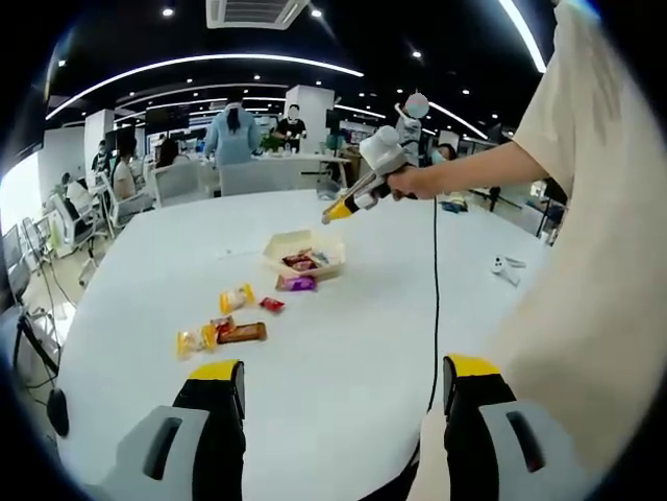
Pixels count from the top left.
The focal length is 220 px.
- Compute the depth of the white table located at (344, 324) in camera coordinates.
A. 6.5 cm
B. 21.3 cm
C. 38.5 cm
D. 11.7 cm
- C
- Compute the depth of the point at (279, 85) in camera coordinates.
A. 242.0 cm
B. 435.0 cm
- B
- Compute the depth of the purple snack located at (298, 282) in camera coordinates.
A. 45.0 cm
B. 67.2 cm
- A
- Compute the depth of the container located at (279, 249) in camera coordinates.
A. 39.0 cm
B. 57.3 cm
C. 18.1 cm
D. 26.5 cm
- B
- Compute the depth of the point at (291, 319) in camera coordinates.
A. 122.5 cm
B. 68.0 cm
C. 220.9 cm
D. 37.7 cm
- D
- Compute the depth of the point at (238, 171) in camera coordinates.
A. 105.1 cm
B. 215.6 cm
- A
